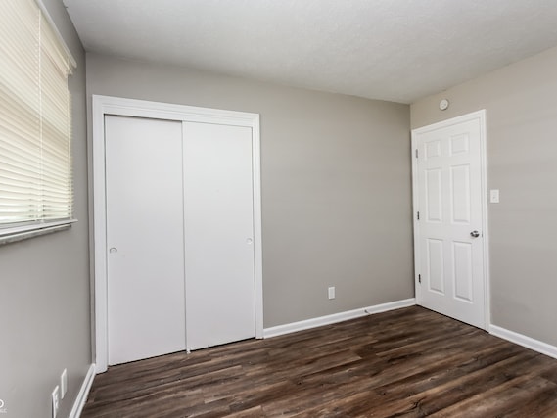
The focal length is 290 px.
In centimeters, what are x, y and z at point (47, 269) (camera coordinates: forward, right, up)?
(141, -110, -29)

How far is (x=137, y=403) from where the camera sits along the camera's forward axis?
6.18ft

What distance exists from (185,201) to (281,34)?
1.51 meters

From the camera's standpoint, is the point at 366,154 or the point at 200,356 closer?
the point at 200,356

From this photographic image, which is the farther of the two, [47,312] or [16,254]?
[47,312]

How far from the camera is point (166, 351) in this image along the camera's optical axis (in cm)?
248

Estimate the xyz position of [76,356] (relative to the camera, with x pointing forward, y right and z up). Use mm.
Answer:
(1825, -1249, -919)

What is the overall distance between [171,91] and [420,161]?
9.11ft

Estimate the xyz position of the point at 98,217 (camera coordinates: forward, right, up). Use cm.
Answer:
(225, -138, -7)

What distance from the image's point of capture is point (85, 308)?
2079 mm

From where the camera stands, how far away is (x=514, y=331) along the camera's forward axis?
248 cm

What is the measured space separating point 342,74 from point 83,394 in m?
3.18

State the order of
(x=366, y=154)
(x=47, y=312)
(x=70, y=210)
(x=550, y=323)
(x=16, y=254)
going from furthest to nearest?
(x=366, y=154) → (x=550, y=323) → (x=70, y=210) → (x=47, y=312) → (x=16, y=254)

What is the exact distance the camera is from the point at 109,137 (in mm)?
2317

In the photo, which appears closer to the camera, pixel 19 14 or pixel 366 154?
pixel 19 14

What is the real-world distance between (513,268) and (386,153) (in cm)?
169

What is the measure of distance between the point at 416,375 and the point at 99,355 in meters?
2.39

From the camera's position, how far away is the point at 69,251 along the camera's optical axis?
1.78m

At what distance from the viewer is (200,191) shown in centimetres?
255

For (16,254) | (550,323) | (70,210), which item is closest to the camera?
(16,254)

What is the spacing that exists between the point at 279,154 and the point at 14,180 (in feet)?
6.70

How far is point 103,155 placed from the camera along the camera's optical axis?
2.28 metres

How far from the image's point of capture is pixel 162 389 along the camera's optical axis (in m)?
2.03
